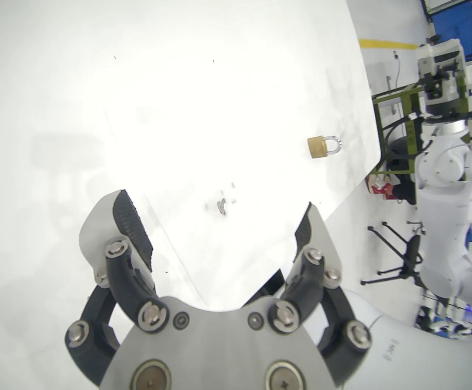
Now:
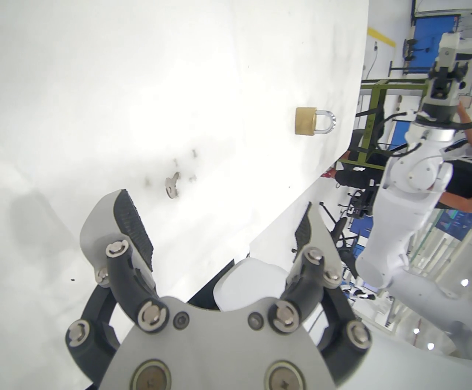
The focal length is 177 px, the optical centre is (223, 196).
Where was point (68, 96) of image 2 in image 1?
[165, 165]
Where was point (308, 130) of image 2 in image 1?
[321, 153]
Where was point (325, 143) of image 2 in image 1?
[348, 159]
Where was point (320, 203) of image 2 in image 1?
[383, 223]
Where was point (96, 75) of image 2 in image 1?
[177, 152]
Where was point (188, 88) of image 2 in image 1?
[224, 147]
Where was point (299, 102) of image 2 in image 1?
[309, 133]
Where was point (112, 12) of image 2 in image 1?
[181, 120]
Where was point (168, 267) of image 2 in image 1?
[224, 270]
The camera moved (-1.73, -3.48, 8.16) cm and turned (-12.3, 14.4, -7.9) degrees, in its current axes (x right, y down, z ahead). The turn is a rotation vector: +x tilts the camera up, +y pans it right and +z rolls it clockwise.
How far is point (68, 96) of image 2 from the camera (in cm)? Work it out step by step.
Match in image 1: (165, 165)
Lens distortion: too large to triangulate
Depth by eye ≈ 10.6 cm
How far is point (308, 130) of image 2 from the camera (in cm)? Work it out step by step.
Match in image 1: (321, 153)
Lens distortion: small
With the camera's turn undone = (321, 153) rotated by (12.3, -14.4, 7.9) degrees = (281, 128)
Parallax in x = 281 − 308 = -27 px
Pixels from centre = 281 − 223 = 58 px
Depth = (focal length × move right − pixels from centre × move ahead) / parallax = (177 × (-1.73) − 58 × 8.16) / (-27) = (-306.21 − 473.28) / (-27) = -779.49 / (-27) = 28.9 cm
